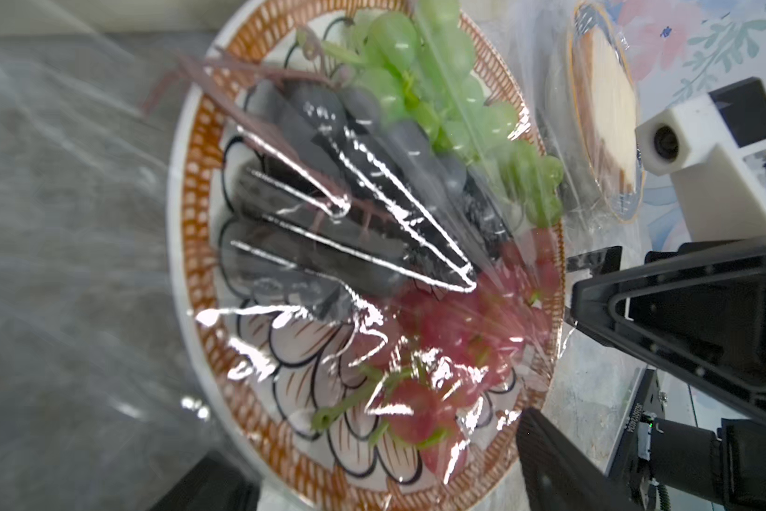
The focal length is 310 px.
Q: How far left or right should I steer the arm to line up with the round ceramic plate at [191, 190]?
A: 4.8 centimeters left.
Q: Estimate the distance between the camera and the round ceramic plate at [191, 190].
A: 7.3 centimeters.
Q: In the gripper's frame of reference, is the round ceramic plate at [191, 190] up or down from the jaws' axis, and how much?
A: 6.5 centimeters up.
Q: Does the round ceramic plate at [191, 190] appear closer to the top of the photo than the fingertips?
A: Yes.
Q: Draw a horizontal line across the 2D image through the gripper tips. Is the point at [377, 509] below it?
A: Yes.
